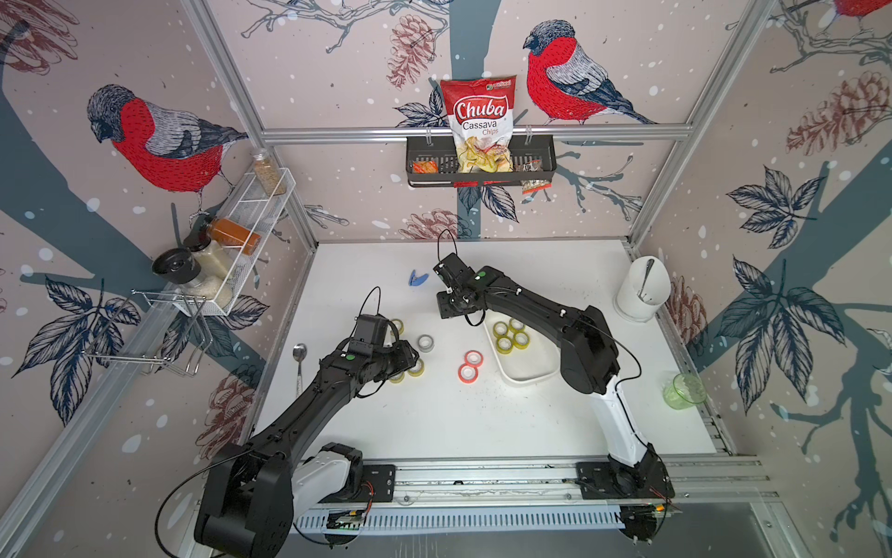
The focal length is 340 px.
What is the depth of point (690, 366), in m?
0.973
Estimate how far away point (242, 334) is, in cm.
89.5
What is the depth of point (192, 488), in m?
0.384
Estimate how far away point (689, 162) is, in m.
0.988
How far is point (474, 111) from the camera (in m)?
0.814
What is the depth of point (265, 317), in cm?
100.2
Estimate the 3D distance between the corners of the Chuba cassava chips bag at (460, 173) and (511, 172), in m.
0.136
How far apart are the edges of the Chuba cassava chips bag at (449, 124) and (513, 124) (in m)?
0.161
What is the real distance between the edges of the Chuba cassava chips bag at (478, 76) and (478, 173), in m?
0.223
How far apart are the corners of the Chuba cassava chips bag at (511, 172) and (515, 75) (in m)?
0.226
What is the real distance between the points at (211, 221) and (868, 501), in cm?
132.3
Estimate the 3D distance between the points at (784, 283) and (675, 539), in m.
0.573
